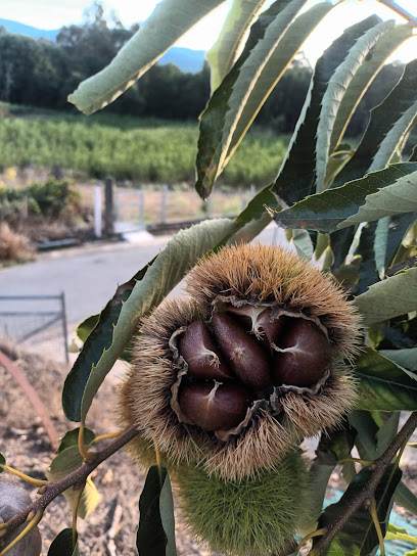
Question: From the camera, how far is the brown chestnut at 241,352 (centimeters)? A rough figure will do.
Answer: Roughly 28 centimeters.

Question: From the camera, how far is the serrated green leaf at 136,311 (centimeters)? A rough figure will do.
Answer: Roughly 30 centimeters.

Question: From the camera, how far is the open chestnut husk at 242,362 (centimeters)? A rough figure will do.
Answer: Roughly 28 centimeters.

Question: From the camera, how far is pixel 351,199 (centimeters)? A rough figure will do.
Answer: Roughly 30 centimeters.

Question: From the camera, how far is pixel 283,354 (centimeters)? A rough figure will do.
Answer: Roughly 28 centimeters.

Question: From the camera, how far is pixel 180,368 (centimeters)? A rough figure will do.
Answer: Roughly 29 centimeters.

